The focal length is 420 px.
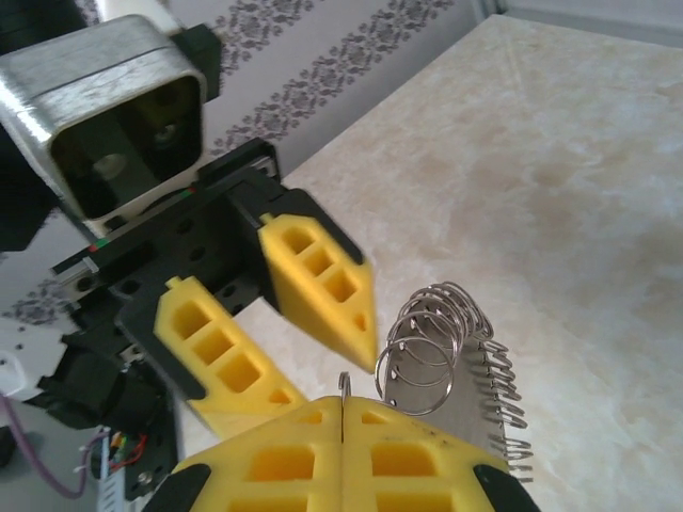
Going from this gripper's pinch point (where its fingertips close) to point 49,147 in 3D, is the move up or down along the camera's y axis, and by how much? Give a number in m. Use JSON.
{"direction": "up", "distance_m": 0.059}

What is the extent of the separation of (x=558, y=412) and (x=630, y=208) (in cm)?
19.8

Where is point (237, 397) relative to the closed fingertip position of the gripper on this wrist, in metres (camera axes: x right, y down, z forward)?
(-0.032, 0.005, 0.031)

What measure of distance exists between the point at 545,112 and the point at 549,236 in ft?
0.619

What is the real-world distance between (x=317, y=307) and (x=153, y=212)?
2.70 inches

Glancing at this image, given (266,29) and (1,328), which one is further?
(266,29)

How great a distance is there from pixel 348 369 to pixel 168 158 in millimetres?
336

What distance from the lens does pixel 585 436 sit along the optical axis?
0.293m

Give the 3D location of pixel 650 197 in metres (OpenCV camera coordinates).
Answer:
(0.275, -0.056, 0.370)

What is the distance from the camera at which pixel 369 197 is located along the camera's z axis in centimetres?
56.8

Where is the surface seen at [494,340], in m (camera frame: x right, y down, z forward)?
(0.131, 0.069, 0.360)

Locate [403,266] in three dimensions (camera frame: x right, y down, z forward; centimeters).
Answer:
(6.9, 0.6, 46.7)

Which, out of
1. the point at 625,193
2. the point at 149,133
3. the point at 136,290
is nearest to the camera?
the point at 149,133

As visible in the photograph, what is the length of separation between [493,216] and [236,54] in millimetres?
452

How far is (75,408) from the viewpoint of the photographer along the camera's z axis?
0.429 m

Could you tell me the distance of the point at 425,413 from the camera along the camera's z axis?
0.135m

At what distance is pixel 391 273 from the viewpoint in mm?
471

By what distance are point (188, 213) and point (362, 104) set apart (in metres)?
0.648

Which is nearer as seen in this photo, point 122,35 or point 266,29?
point 122,35

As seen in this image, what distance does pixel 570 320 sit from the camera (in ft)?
1.128

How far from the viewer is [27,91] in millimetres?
87

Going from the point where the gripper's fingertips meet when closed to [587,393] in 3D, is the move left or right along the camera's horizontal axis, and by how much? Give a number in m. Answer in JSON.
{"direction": "right", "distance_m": 0.181}

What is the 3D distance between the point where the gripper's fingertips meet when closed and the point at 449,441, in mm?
29

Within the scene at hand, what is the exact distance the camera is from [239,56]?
0.630 metres

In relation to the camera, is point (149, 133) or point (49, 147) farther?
point (149, 133)

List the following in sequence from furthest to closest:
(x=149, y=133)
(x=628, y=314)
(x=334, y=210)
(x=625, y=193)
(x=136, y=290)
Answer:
1. (x=334, y=210)
2. (x=625, y=193)
3. (x=628, y=314)
4. (x=136, y=290)
5. (x=149, y=133)

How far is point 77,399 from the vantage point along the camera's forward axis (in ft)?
1.385
